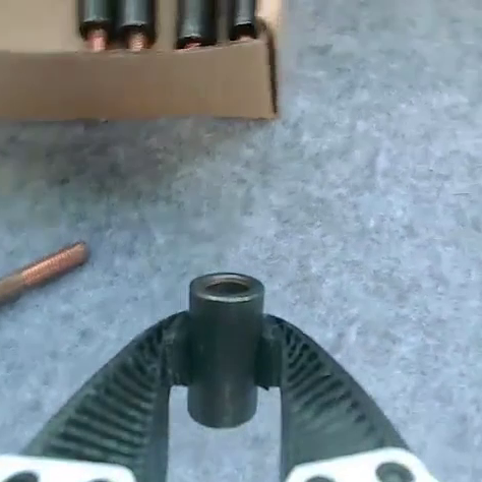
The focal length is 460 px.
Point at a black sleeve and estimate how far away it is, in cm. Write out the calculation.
Position in the image: (226, 304)
Opposite edges: (226, 273), (226, 427)
Apparent size = 427 − 273 = 154 px
Real size ≈ 4.0 cm
Distance = focal length × real size / apparent size = 460 × 4.0 / 154 = 11.9 cm
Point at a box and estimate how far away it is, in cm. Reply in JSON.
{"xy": [109, 87], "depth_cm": 17.8}
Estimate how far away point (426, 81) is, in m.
0.196
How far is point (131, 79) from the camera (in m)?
0.170
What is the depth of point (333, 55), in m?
0.203
